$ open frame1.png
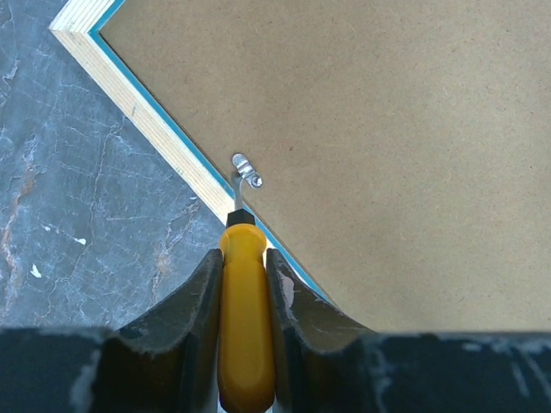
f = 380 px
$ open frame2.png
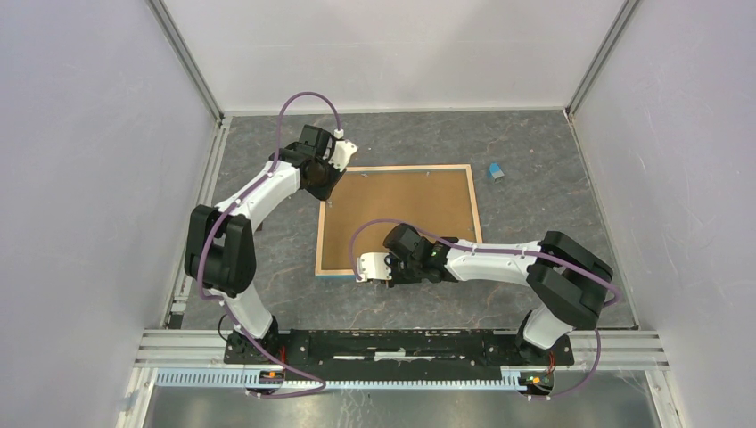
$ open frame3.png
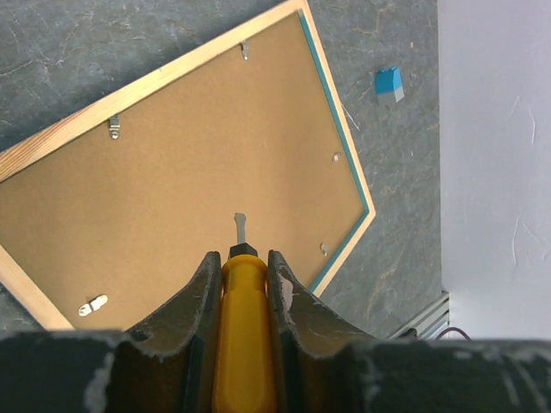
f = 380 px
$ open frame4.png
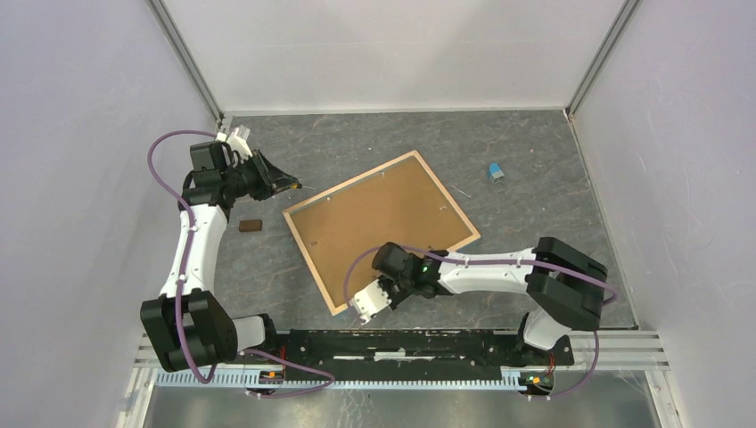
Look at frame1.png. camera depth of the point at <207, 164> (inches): 8
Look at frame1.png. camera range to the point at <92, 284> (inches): 10
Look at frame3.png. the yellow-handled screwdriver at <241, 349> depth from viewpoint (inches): 4
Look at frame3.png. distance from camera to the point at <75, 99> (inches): 11
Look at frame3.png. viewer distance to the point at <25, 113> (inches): 10
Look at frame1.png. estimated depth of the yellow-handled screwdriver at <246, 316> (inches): 4
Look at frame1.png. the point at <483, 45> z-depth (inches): 7
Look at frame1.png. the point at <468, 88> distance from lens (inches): 7
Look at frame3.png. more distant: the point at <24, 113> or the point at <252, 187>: point at <252, 187>
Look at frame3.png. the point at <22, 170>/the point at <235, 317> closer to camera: point at <235, 317>
